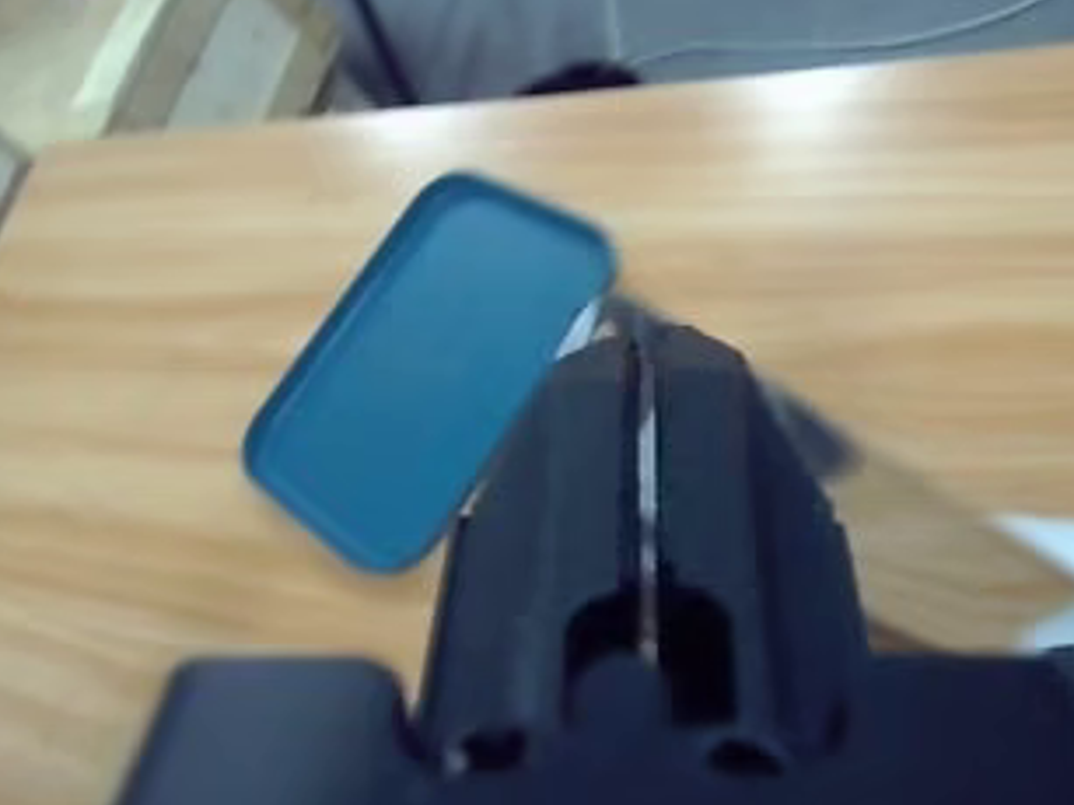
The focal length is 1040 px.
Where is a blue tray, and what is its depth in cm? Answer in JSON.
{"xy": [390, 414], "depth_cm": 61.1}
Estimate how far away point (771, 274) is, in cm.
54.4
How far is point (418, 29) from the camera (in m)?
2.047
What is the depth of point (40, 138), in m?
1.219
